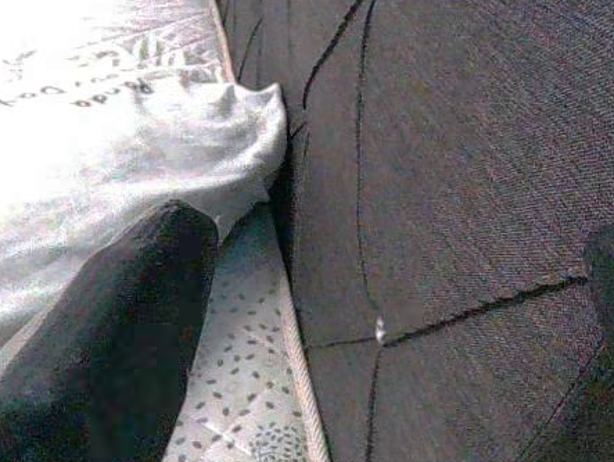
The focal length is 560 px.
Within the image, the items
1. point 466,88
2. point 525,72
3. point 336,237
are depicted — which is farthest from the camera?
point 336,237

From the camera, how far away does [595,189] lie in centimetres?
16.0

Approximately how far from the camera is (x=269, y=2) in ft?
2.211

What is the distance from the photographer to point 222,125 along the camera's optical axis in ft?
1.850

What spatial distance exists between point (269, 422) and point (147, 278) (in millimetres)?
423

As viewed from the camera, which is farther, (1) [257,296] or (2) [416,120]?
(1) [257,296]

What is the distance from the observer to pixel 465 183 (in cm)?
24.0

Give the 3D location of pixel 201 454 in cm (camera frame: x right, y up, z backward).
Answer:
(-7.9, -17.0, -44.4)

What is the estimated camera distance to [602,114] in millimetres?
155

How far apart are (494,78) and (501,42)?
0.54 inches

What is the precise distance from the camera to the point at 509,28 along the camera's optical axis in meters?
0.201

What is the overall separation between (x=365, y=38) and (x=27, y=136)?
28.1cm

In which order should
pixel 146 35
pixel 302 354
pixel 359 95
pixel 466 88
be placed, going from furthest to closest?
pixel 146 35 → pixel 302 354 → pixel 359 95 → pixel 466 88

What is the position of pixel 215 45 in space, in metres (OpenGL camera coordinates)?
(-0.168, 0.346, -1.048)

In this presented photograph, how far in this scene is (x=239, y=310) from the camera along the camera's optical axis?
0.559 m

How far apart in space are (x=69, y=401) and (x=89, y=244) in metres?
0.382

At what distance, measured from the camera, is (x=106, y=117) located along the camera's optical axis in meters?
0.498

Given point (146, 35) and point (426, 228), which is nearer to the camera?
point (426, 228)

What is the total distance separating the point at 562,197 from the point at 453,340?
10.2 centimetres

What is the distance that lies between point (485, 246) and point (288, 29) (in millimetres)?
417

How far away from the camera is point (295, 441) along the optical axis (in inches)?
18.08

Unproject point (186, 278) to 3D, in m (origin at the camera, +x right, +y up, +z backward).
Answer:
(-0.018, -0.007, -0.086)

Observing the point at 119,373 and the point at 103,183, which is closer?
the point at 119,373
